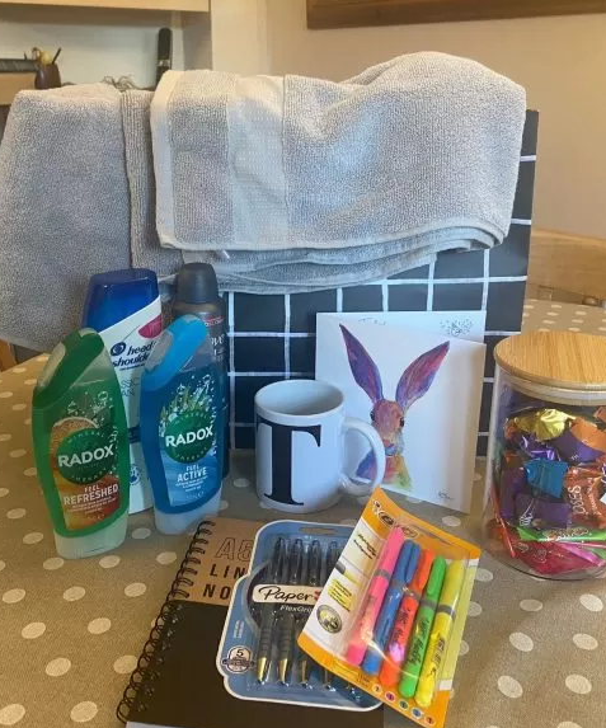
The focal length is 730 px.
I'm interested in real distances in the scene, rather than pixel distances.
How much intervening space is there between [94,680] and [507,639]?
29cm

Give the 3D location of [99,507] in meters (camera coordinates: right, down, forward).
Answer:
(-0.17, 0.12, 0.60)

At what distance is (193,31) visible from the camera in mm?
2047

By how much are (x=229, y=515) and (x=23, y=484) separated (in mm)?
214

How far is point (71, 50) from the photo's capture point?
1864 mm

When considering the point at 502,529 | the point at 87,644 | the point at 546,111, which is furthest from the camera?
the point at 546,111

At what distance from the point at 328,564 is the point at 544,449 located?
0.19m

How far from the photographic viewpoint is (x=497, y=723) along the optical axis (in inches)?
17.8

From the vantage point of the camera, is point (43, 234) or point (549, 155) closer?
point (43, 234)

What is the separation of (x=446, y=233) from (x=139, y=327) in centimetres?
28

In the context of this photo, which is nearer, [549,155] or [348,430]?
[348,430]

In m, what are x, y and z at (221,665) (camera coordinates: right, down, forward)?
(-0.05, 0.20, 0.48)

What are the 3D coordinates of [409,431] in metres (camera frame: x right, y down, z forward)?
(0.10, 0.06, 0.68)

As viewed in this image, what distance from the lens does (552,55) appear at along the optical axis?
1.48 metres

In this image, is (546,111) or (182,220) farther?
(546,111)

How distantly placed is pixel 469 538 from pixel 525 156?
13.5 inches

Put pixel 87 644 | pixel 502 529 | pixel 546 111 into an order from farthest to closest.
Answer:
1. pixel 546 111
2. pixel 502 529
3. pixel 87 644

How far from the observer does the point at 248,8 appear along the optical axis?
6.64 ft

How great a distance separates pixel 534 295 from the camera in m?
1.29

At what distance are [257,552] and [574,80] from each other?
1.27 meters

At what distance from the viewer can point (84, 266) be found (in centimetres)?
69

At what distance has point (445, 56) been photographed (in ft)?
2.18

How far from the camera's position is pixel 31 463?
2.48 ft
